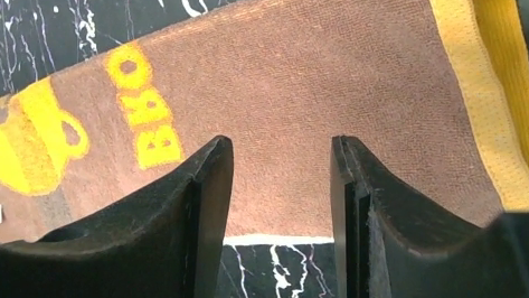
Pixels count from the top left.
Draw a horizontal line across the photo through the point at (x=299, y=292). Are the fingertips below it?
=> no
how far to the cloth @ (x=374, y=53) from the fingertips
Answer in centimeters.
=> 7.4
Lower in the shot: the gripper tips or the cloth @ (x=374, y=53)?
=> the gripper tips
